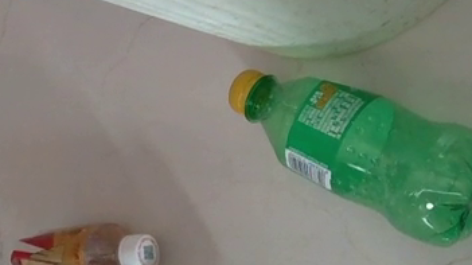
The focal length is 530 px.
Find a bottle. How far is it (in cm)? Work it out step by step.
Position in the image: (424, 171)
Opposite edges: (343, 196), (379, 97)
Size in pixels = sqrt((379 - 343)**2 + (196 - 97)**2) = 105 px
True size ~ 5.5 cm
Depth = focal length * true size / size in pixels = 530 * 5.5 / 105 = 27.8 cm
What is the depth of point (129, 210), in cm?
45.4
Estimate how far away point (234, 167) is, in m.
0.388
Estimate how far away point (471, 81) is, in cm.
29.1
